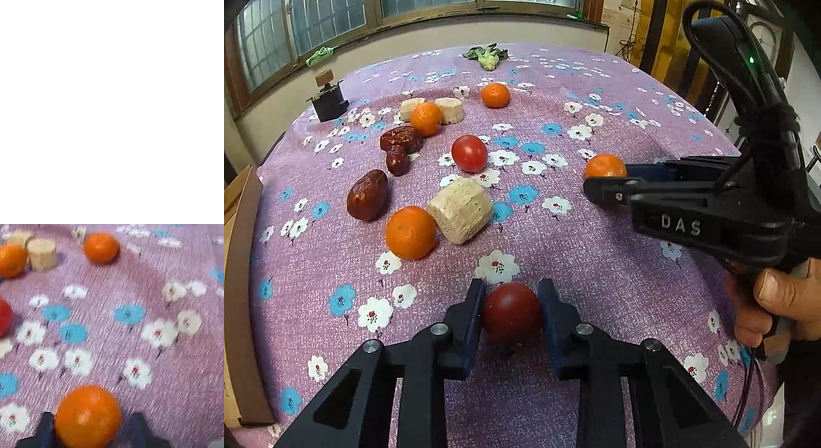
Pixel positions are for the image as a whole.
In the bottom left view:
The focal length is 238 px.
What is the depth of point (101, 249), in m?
0.208
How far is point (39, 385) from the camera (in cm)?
14.8
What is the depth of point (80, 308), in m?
0.188
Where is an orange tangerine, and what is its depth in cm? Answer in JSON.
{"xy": [87, 418], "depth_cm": 10.6}
